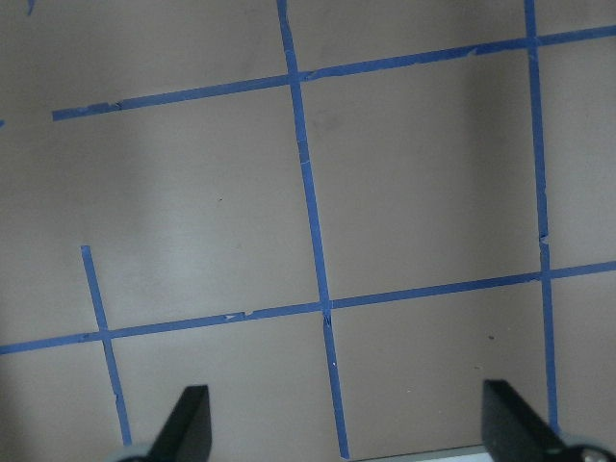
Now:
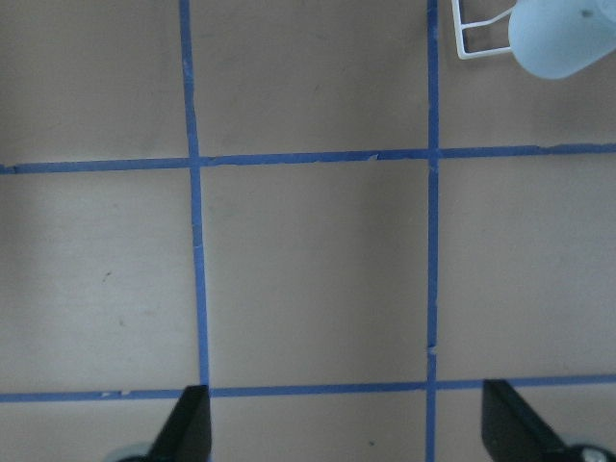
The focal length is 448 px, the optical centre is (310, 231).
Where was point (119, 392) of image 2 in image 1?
[242, 313]
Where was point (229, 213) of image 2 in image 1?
[333, 125]
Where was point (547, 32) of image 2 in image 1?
out of view
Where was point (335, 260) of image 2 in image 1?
[441, 161]
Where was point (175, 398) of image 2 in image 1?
[296, 314]
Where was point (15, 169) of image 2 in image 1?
[120, 106]
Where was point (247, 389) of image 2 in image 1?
[365, 298]
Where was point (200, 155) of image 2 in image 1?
[299, 70]
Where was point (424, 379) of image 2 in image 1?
[539, 270]
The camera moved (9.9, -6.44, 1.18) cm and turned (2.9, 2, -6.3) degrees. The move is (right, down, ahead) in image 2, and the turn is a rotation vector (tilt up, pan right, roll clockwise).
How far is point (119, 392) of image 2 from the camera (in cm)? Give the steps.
Same point in image 1: (242, 313)
Lens distortion: small
Corrected for the turn = (242, 313) rotated by (-2.9, -2, 6.3) degrees = (215, 328)
Disparity in x = 215 - 119 = 96 px
Pixels from centre = 215 - 310 = -95 px
Depth = (focal length * move right - pixels from centre * move ahead) / disparity = (448 * 9.9 - (-95) * 1.18) / 96 = (4435.2 - (-112.1)) / 96 = 4547.3 / 96 = 47.4 cm
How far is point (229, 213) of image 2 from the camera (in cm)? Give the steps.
Same point in image 1: (333, 125)
Lens distortion: small
Corrected for the turn = (333, 125) rotated by (-2.9, -2, 6.3) degrees = (327, 151)
Disparity in x = 327 - 229 = 98 px
Pixels from centre = 327 - 310 = 17 px
Depth = (focal length * move right - pixels from centre * move ahead) / disparity = (448 * 9.9 - 17 * 1.18) / 98 = (4435.2 - 20.06) / 98 = 4415.14 / 98 = 45.1 cm
